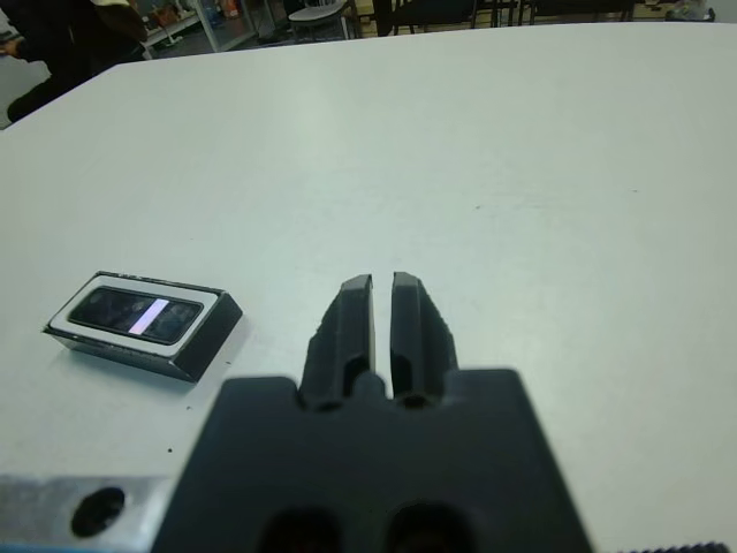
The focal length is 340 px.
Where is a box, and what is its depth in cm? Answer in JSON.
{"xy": [162, 327], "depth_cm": 18.4}
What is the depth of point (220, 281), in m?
0.233
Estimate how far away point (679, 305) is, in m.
0.171
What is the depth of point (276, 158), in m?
0.335
